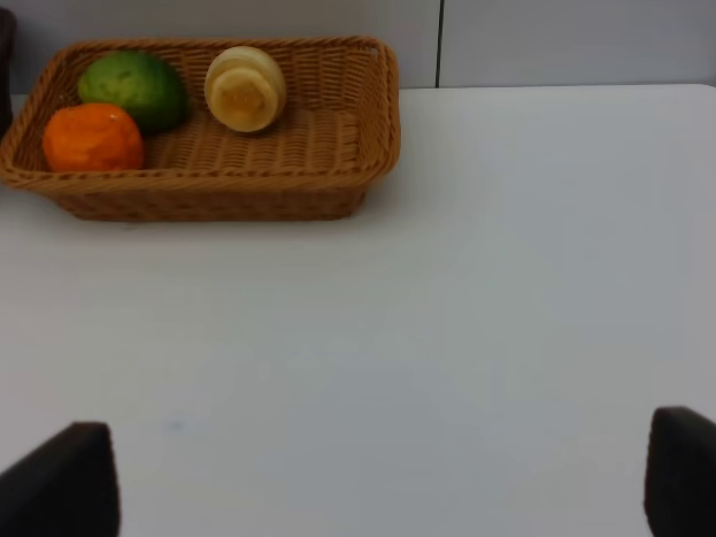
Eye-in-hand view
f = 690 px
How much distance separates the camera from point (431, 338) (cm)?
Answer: 47.1
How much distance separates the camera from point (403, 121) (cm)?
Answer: 64.6
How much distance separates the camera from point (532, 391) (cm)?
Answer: 44.0
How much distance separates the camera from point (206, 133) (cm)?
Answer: 62.6
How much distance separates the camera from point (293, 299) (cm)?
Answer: 49.9
